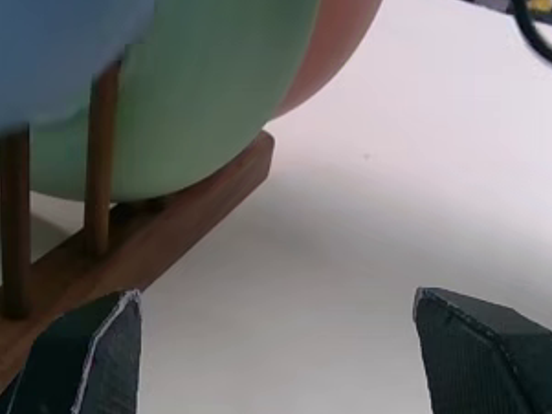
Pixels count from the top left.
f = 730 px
(1) What depth does the camera see pixel (x=98, y=182) at (cm)?
Solution: 22.7 centimetres
(2) Determine the distance from pixel (x=184, y=202) to pixel (x=479, y=281). In cm, please.
Solution: 12.4 centimetres
(3) Depth check: is pixel (x=437, y=359) in front of pixel (x=285, y=81) from the camera's point of view? Write 1 for yes and 0 for no.
Solution: 1
(4) From the camera's point of view, which is nearer: pixel (x=479, y=281) or pixel (x=21, y=326)?
Solution: Pixel (x=21, y=326)
(5) Given 20 centimetres, is pixel (x=184, y=202) nearer the camera than that? Write 1 for yes and 0 for no.
Solution: 0
(6) For this image, is pixel (x=497, y=283) less than 40 centimetres away from the camera? Write 1 for yes and 0 for no.
Solution: 1
(7) Estimate the distance that separates pixel (x=21, y=326) and pixel (x=497, y=283). In cm, please.
Solution: 19.1 centimetres
(8) How far is pixel (x=98, y=182) located from pixel (x=285, y=81) (cm)?
Solution: 6.7 centimetres
